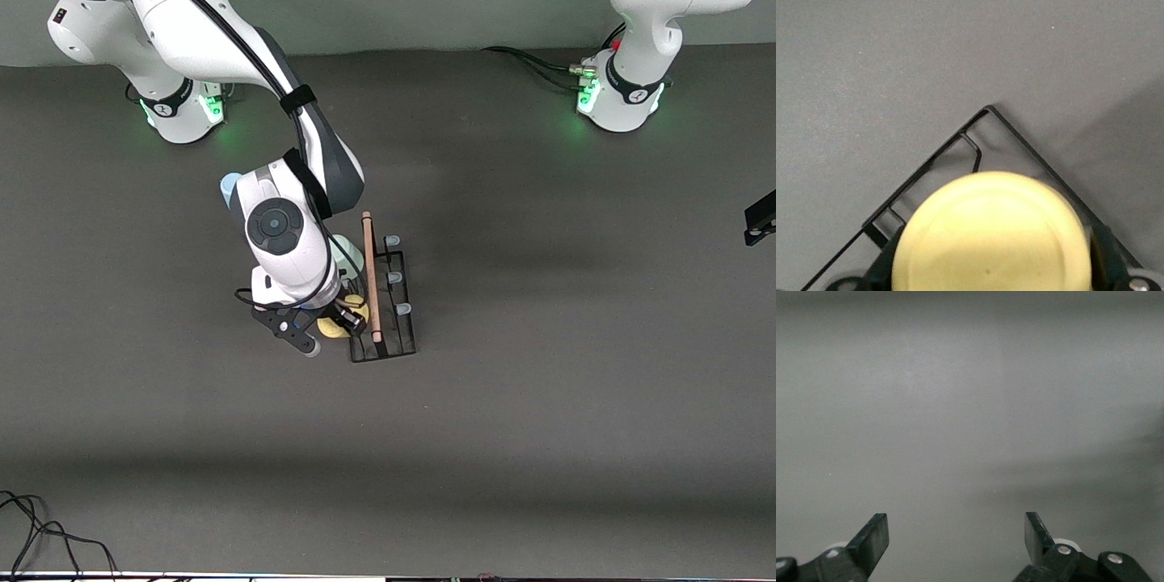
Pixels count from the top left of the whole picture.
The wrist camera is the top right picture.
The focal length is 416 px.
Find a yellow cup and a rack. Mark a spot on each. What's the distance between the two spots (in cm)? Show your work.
Yellow cup: at (990, 268), depth ~ 12.6 cm
Rack: at (989, 114), depth ~ 28.5 cm
Gap in the image plane ~ 4.5 cm
Depth gap = 28.5 - 12.6 = 15.9 cm
Total distance = sqrt(gap in the image plane**2 + depth gap**2) = sqrt(4.5**2 + 15.9**2) = 16.5 cm
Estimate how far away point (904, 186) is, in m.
0.297
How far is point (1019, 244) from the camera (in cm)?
12.9
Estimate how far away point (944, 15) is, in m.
0.279
